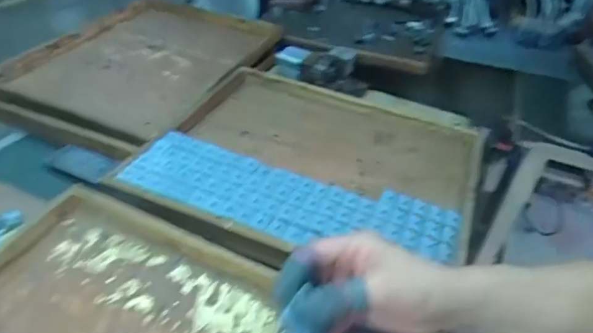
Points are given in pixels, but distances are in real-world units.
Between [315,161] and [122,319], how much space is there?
38.3 centimetres

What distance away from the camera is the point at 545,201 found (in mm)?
1195

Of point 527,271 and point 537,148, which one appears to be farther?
point 537,148

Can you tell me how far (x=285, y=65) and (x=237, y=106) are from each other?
7.48 inches

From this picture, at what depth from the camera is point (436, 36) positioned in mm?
1052

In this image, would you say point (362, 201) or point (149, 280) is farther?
point (362, 201)

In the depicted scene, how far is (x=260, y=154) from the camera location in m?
0.73

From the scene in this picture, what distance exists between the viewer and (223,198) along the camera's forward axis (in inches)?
23.73

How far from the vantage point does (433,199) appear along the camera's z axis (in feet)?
2.32

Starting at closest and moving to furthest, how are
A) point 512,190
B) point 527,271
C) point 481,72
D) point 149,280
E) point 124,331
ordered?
point 527,271 → point 124,331 → point 149,280 → point 512,190 → point 481,72

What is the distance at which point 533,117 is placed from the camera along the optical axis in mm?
981

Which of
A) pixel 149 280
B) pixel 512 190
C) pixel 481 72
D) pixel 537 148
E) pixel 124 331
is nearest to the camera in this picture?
pixel 124 331

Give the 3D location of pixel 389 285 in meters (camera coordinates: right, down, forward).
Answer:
(0.067, 0.085, 0.304)

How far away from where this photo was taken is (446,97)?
3.440ft

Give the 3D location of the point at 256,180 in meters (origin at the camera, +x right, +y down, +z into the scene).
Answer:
(-0.057, 0.021, 0.623)

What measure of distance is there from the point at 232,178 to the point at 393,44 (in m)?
0.61

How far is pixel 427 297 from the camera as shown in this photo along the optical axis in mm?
310

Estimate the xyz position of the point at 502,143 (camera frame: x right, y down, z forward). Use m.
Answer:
(0.431, -0.048, 0.879)

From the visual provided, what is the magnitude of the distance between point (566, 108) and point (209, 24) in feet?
2.90

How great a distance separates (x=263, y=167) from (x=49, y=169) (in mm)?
350

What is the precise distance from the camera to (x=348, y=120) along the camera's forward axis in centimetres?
80.3

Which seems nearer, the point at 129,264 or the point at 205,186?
the point at 129,264

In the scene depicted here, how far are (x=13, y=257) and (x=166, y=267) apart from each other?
6.54 inches
